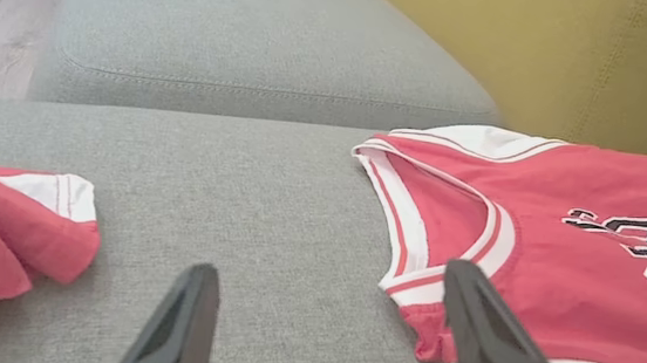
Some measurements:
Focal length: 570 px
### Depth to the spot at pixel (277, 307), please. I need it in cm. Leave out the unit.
25.5

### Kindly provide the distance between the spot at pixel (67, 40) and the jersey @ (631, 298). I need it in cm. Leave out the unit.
58.5

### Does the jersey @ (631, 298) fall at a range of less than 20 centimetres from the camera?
no

